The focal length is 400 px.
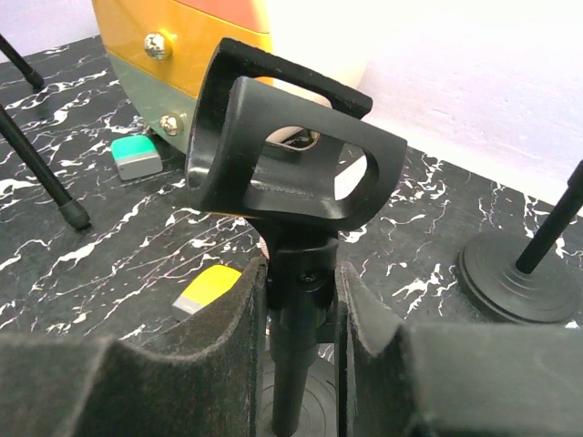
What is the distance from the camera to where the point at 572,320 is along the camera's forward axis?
0.321 meters

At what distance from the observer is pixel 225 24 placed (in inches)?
11.74

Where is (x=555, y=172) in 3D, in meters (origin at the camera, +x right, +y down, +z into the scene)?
(0.313, -0.055, 0.441)

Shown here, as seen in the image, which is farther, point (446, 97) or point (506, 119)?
point (446, 97)

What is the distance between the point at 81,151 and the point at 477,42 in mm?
459

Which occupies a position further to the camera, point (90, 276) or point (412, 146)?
point (412, 146)

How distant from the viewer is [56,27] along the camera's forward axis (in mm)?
667

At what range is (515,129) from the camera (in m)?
0.446

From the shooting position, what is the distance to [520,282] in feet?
1.091

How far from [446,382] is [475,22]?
1.594 ft

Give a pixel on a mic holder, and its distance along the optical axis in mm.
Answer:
(293, 164), 118 mm

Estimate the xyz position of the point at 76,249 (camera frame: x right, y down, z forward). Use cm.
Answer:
(-18.6, 2.8, 36.0)

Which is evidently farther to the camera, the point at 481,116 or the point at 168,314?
the point at 481,116

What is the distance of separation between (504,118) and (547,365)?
0.493 meters

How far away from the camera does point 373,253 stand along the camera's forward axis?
37.3 cm

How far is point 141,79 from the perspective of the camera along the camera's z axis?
409 millimetres

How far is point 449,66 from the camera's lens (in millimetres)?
454

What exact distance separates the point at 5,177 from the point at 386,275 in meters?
0.394
